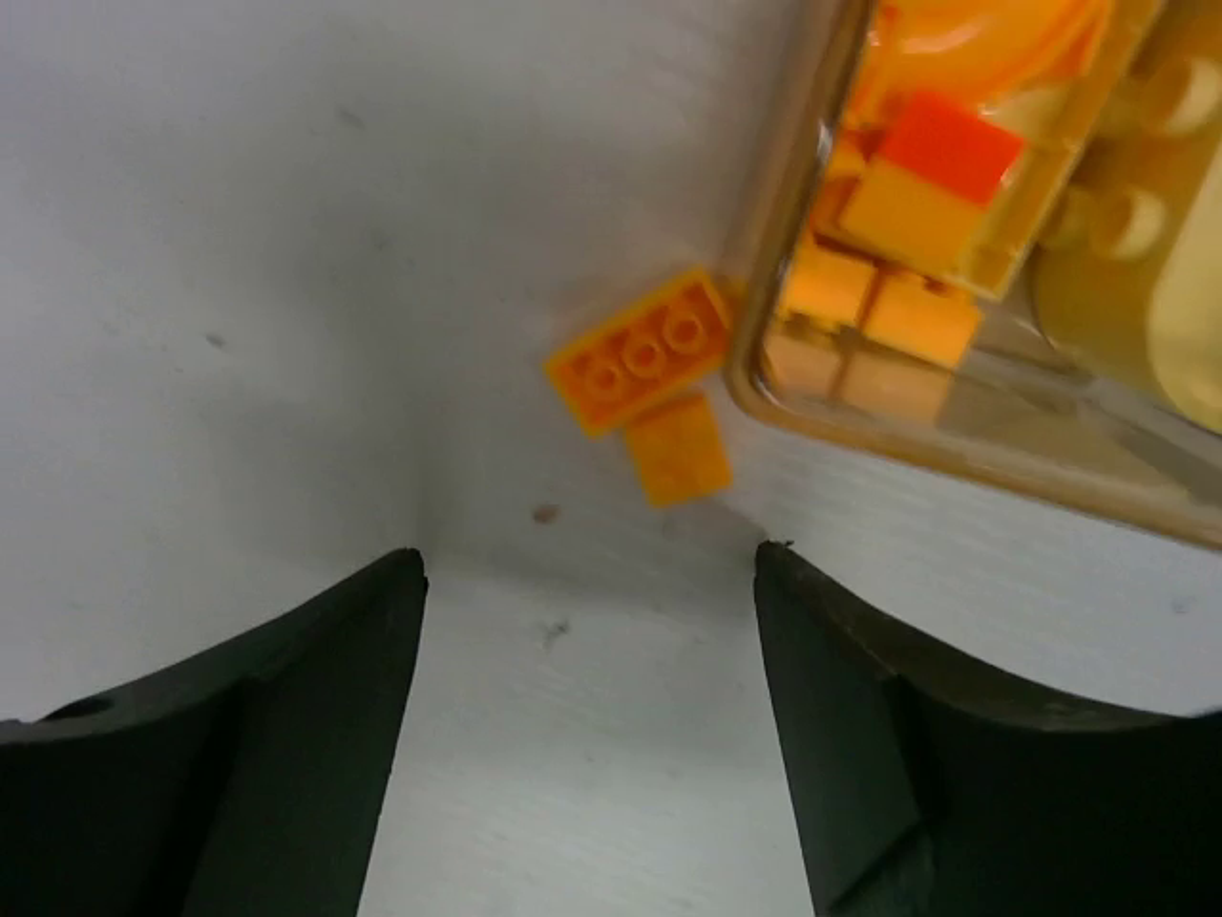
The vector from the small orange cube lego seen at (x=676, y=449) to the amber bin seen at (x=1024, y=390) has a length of 6.4 centimetres.
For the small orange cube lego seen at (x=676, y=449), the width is 1.6 centimetres.
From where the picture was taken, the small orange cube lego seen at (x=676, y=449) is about 13.6 centimetres away.
